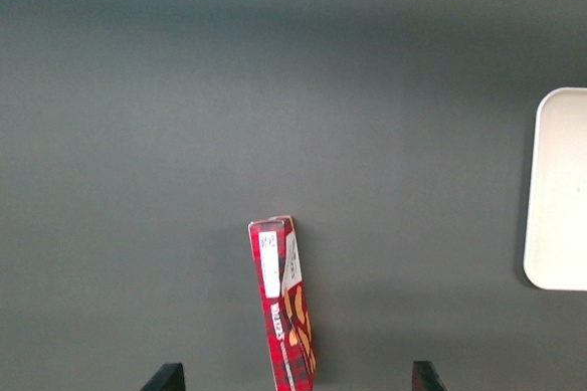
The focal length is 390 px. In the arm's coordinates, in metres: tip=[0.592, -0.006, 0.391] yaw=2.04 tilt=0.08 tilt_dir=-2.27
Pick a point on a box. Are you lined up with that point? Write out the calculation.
Box: pixel (273, 239)
Where the gripper would land: (322, 251)
Error right in the picture ≈ -0.052 m
Error up in the picture ≈ 0.026 m
Picture right, in the arm's axes = (cos(yaw), sin(yaw)) = (cos(2.04), sin(2.04)) = (-0.452, 0.892)
Picture up, in the arm's axes = (-sin(yaw), cos(yaw)) = (-0.892, -0.452)
Move = error right * picture right + error up * picture up = -0.052 * (-0.452, 0.892) + 0.026 * (-0.892, -0.452) = (0.000, -0.058) m
Goal = tip + move = (0.592, -0.006) + (0.000, -0.058) = (0.592, -0.064) m
Length of the move = sqrt(0.000^2 + (-0.058)^2) = 0.058 m
Lined up (within 0.02 m)? 0.058 >= 0.02, so no
